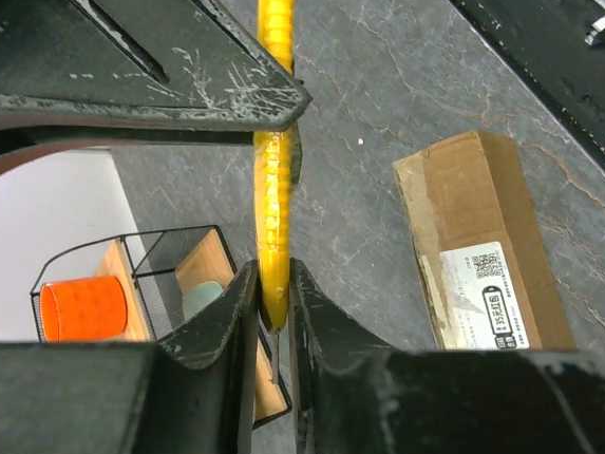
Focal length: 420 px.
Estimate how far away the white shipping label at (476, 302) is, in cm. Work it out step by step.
True size ≈ 4.8 cm
Edge pixels: (448, 310), (514, 292)
Size in the image = √((514 - 448)² + (310 - 292)²) = 68 px
Depth = focal length · true size / size in the image = 420 · 4.8 / 68 = 29.6 cm
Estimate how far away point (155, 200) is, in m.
0.825
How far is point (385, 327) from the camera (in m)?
0.449
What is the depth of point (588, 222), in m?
0.310
